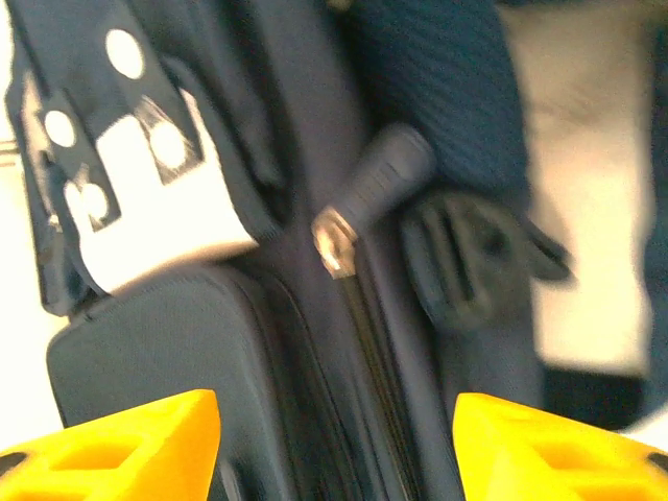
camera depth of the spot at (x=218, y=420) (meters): 0.10
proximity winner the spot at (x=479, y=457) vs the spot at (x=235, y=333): spot at (x=479, y=457)
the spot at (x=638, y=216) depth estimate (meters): 0.12
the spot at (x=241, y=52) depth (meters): 0.12
